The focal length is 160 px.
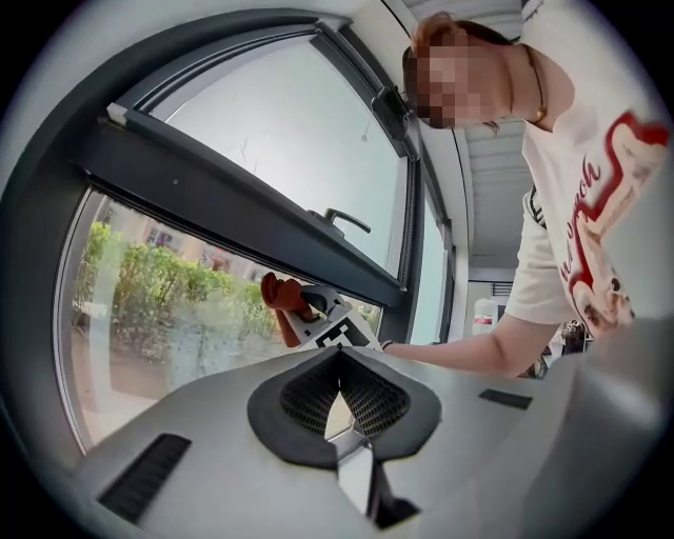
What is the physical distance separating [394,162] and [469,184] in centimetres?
171.7

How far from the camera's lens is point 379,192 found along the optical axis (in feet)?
1.99

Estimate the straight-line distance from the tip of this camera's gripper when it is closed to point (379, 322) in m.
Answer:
0.56

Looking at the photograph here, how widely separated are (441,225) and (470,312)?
1635mm

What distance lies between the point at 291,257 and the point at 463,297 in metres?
3.33

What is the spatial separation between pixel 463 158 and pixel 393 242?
1732 mm

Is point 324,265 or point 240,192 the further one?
point 324,265

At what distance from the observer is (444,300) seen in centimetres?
186.2

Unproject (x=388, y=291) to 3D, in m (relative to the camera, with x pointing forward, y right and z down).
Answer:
(0.519, 0.167, 0.083)

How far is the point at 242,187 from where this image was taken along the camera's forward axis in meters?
0.19

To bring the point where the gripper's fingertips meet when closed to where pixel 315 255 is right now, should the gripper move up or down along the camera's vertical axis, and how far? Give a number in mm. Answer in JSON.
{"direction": "up", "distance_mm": 74}

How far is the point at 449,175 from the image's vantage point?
4.985 ft

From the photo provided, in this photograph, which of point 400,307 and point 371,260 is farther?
point 400,307

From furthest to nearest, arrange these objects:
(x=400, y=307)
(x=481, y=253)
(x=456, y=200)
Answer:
(x=481, y=253) > (x=456, y=200) > (x=400, y=307)

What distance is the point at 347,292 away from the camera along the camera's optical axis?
1.442 feet

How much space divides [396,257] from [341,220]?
327 mm

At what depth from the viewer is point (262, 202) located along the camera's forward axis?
21.5 cm

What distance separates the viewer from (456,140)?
115.3 centimetres

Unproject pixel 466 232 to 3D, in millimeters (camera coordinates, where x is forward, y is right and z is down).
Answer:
(2369, 2272, -611)

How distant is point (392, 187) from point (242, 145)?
66.2cm

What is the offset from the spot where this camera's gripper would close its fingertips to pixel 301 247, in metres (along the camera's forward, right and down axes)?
(0.162, -0.072, -0.086)

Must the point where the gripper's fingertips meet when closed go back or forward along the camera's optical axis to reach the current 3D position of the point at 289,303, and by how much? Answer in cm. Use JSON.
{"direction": "forward", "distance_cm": 14.1}

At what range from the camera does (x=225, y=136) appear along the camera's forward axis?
0.21 metres

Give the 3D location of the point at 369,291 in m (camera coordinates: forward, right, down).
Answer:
(0.435, 0.085, 0.069)

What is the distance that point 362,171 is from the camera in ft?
1.69

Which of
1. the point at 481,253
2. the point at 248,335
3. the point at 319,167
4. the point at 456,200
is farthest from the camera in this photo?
the point at 481,253

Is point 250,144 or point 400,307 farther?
point 400,307
